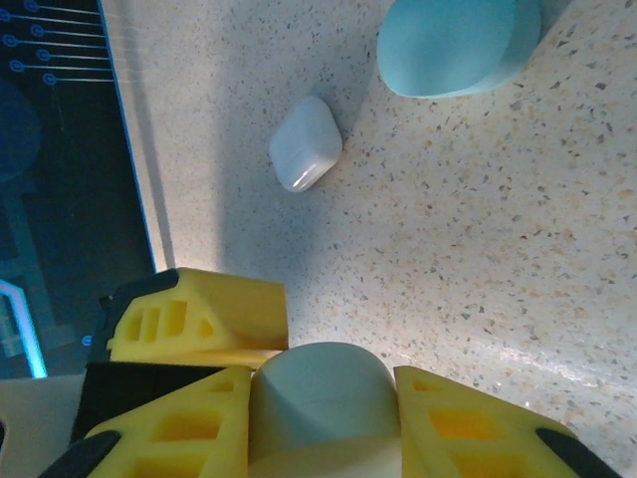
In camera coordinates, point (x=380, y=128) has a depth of 20.3 cm.
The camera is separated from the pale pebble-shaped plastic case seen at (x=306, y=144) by 22.3 cm.
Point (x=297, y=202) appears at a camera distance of 28.1 cm.
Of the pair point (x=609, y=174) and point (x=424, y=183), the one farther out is point (x=424, y=183).
